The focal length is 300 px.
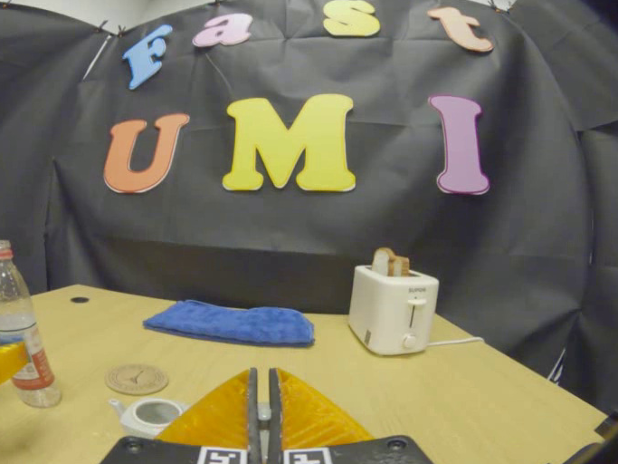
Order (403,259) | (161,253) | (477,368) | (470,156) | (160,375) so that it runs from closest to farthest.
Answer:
(160,375)
(477,368)
(403,259)
(470,156)
(161,253)

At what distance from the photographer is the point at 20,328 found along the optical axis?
175 mm

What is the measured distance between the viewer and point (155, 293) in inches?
30.80

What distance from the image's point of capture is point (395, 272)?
1.874 feet

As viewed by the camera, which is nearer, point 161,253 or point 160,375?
point 160,375

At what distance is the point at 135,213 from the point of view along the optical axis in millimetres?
789

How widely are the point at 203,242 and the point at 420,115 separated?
27.06 inches

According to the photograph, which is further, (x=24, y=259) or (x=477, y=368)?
(x=24, y=259)

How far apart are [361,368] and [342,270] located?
1.038 feet

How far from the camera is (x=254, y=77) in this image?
777 millimetres

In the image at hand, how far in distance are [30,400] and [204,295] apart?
1.970 ft

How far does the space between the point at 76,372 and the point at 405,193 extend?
0.765 metres

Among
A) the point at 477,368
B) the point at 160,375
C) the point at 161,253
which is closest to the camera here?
the point at 160,375

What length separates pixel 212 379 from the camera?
359 millimetres

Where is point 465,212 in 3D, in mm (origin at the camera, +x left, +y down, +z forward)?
(-388, -64, 665)

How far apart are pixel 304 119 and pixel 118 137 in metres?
0.639

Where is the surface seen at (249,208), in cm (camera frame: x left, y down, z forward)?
(15.0, -7.0, 75.3)

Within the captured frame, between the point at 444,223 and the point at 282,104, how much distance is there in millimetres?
540

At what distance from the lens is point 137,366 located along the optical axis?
0.345 metres

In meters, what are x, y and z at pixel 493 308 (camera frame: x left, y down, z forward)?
(-0.499, 0.205, 0.655)

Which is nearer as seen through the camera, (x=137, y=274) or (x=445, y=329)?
(x=445, y=329)

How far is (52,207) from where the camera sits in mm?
774

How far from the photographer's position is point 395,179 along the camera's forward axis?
690 millimetres
